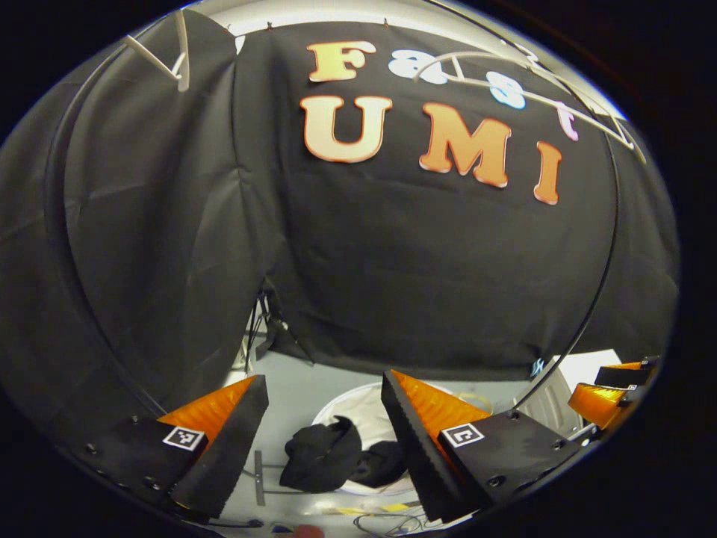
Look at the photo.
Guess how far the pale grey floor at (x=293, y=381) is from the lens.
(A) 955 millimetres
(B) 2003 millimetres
(A)

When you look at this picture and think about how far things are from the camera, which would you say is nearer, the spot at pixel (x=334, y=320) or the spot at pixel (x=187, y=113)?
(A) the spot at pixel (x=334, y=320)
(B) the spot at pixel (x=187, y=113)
(B)

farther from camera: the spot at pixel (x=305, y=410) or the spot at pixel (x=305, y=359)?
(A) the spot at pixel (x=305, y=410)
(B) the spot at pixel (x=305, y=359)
(B)

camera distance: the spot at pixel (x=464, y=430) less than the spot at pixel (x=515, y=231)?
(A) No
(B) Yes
(B)

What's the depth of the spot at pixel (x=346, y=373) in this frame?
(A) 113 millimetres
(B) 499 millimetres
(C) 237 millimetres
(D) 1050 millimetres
(D)

